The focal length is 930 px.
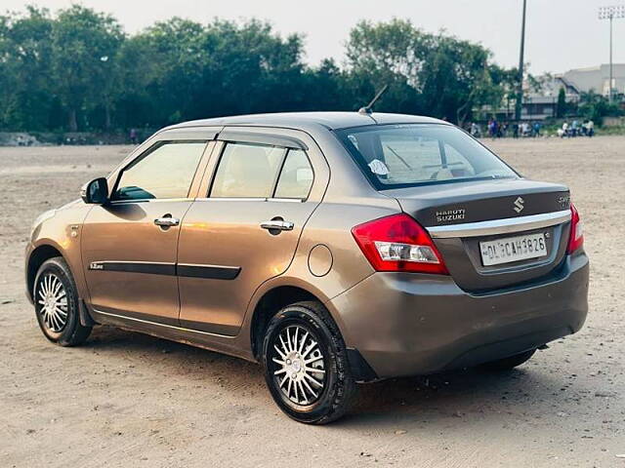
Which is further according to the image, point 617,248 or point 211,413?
point 617,248

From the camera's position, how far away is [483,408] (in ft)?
18.1

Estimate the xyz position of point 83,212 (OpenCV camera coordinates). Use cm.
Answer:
(-169, -16, 690)

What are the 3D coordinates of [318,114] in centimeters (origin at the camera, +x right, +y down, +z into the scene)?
(4, -77, 599)

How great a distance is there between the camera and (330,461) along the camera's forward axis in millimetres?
4656

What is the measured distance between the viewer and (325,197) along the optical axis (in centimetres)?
524

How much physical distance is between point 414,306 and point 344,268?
44 centimetres

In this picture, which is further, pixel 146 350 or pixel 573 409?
pixel 146 350

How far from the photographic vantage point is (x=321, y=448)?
4855mm

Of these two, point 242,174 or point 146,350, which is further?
point 146,350

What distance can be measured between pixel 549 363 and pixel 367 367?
2.08 metres

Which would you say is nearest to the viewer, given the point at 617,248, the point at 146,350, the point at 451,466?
the point at 451,466

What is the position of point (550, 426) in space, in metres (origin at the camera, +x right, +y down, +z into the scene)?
(1.31, 1.06, 5.14)

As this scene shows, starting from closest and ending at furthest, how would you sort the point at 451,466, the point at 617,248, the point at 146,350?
the point at 451,466 < the point at 146,350 < the point at 617,248

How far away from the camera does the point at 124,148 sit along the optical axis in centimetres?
5962

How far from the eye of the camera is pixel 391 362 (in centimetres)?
484

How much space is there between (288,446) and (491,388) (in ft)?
5.32

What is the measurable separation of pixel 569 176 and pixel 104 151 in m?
36.1

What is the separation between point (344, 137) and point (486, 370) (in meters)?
1.96

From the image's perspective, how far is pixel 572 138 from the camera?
67812mm

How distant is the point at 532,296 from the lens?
515 cm

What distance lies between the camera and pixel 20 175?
28641mm

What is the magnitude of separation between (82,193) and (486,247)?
10.00 feet
